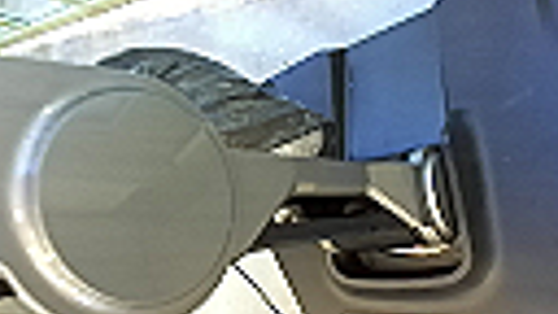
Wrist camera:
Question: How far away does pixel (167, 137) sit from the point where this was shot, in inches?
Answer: 8.5 in

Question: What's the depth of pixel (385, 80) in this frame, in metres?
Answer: 0.674 m

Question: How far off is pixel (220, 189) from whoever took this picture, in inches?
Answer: 9.2 in

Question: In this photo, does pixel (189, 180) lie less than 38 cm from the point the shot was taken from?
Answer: yes

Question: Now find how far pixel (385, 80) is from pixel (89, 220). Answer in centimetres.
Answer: 58.2 cm

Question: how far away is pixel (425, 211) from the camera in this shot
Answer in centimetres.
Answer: 43.5 cm

